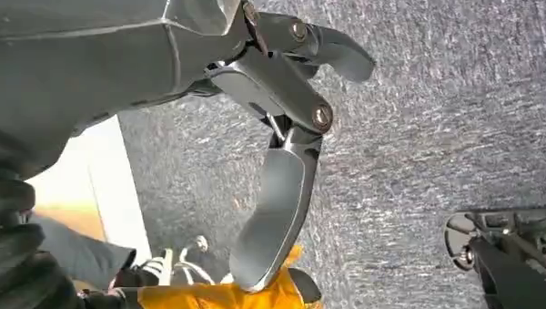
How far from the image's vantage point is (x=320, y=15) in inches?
31.82

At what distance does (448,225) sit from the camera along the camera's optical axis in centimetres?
64.1

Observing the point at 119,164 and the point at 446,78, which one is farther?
the point at 119,164

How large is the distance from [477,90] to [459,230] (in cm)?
22.8

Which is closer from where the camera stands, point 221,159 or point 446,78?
point 446,78

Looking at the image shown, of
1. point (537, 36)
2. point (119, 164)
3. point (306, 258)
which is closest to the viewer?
point (537, 36)

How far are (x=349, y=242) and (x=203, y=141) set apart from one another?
20.53 inches

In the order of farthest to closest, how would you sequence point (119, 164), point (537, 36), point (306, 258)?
point (119, 164) → point (306, 258) → point (537, 36)

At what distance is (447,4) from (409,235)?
391 mm

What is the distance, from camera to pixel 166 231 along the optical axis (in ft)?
4.176

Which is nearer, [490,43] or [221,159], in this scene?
[490,43]

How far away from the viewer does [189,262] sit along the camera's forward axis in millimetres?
1184

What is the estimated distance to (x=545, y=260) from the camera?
52.5 centimetres

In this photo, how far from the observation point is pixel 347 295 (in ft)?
2.589

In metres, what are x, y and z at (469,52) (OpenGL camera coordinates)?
(0.305, 0.159, -0.602)

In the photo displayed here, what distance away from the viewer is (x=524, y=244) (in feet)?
1.801

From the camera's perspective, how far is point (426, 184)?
662mm

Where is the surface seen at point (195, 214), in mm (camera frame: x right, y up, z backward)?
(-223, -176, -1158)

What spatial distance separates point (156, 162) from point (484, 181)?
982 millimetres

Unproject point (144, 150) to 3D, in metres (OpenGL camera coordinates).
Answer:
(-0.422, 0.009, -1.343)

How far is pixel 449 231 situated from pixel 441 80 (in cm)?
25.1

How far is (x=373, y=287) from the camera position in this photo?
74.5 cm

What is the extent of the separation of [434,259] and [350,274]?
0.185 m
